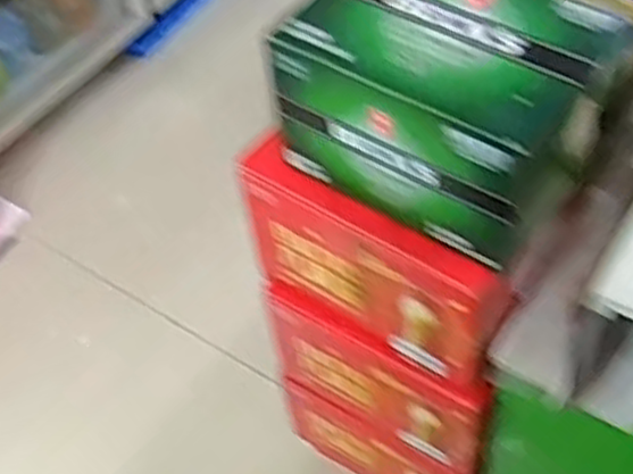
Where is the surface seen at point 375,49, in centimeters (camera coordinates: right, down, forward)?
(5.3, -17.0, 75.7)

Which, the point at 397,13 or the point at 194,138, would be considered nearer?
the point at 397,13

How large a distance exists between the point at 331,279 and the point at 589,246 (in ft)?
1.000

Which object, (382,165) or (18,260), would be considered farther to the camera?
(18,260)

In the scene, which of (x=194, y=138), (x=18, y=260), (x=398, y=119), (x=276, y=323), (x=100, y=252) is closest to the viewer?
(x=398, y=119)

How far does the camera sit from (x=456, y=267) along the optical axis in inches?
32.09

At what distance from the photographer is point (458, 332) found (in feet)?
2.843

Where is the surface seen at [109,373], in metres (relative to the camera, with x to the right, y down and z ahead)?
(-0.388, 0.256, 1.607)

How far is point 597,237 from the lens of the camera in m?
0.978

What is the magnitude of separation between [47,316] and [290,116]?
43.97 inches

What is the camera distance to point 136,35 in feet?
6.868

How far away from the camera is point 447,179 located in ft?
2.466

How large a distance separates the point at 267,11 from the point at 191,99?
0.381m

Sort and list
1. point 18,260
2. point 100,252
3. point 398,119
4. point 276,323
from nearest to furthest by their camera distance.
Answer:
1. point 398,119
2. point 276,323
3. point 18,260
4. point 100,252

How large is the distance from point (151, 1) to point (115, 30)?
12.5 centimetres

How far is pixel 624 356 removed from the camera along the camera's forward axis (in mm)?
862

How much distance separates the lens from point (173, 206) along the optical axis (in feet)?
7.074

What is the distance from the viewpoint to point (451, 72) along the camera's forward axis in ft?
2.375

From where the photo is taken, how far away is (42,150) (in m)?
1.987

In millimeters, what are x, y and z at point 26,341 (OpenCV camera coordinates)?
(-598, 215, 1774)

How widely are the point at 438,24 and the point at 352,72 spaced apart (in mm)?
98

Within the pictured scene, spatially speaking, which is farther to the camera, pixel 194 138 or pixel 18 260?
pixel 194 138

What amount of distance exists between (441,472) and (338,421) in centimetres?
16.6
